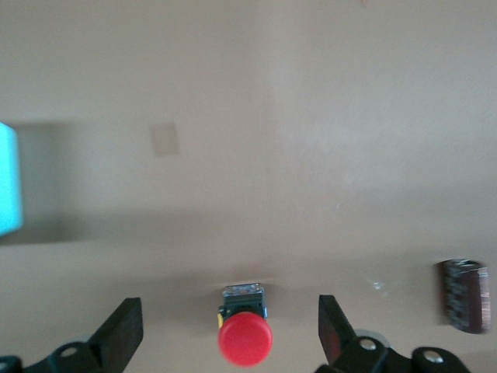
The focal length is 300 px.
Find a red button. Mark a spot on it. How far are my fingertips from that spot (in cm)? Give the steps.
Where the fingertips would meet: at (232, 303), depth: about 16.4 cm
Red button: at (245, 336), depth: about 21.2 cm
Ahead = object depth - fingertip depth = 21.2 - 16.4 = 4.8 cm
Right of the fingertips: about 0.7 cm
Down from the fingertips: about 4.1 cm
Distance = sqrt(ahead^2 + right^2 + down^2) = sqrt(4.8^2 + 0.7^2 + 4.1^2) = 6.4 cm
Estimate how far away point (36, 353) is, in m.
0.277
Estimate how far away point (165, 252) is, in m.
0.280
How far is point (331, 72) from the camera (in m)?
0.282
